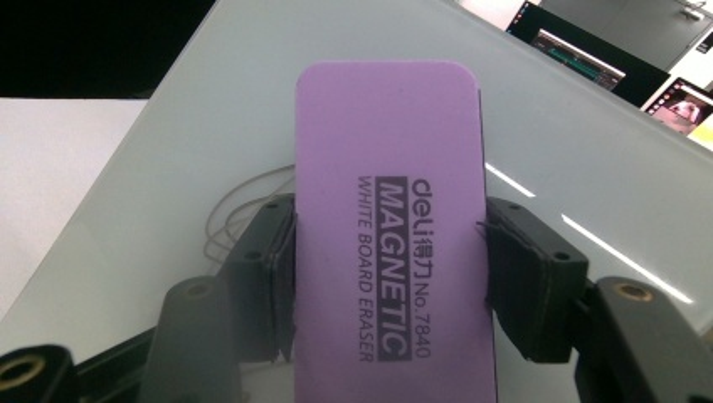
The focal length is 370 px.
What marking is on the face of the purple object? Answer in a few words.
Dark printed brand name and lettering

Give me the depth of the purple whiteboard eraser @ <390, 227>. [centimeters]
~8.6 cm.

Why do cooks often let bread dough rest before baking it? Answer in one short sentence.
Resting gives the yeast time to make gas so the dough rises.

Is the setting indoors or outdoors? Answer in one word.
Indoors

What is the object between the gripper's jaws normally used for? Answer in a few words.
Wiping marks off a whiteboard

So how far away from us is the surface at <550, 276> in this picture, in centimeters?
~6.7 cm.

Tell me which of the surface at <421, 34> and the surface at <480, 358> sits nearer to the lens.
The surface at <480, 358>.

